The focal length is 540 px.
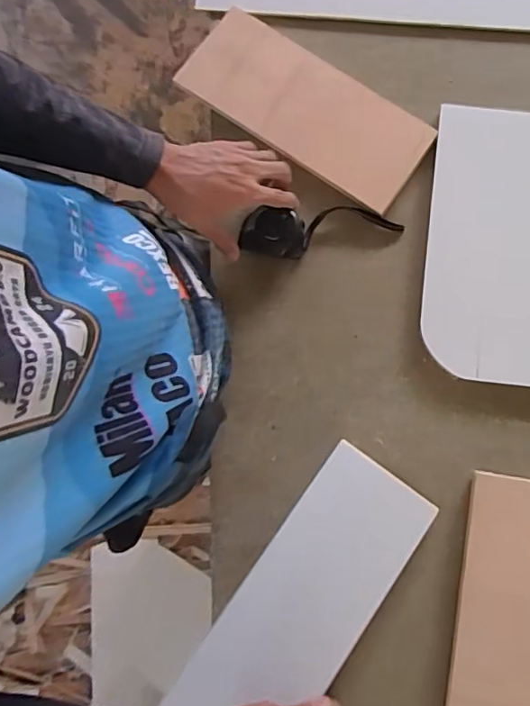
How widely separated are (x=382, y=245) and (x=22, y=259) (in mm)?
388

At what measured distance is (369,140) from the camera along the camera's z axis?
613 mm

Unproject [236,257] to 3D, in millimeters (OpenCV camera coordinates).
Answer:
(-21, -114, 627)

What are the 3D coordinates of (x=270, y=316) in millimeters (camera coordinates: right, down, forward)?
(18, -48, 643)

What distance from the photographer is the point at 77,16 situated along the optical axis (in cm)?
159.9

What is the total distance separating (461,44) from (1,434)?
64.1 cm

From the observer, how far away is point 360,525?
23.11 inches

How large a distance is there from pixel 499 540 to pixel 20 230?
0.514m

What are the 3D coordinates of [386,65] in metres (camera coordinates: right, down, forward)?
(0.157, -0.366, 0.627)

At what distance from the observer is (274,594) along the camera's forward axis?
1.984ft

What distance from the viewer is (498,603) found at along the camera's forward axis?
55.7 cm

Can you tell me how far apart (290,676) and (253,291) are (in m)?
0.394

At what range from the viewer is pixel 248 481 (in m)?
0.637

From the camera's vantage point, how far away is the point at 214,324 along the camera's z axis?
0.573 m

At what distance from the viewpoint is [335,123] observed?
2.034ft

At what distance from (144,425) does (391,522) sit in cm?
28.5

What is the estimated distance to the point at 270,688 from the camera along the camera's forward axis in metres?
0.578

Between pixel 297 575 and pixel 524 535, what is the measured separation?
0.240 metres
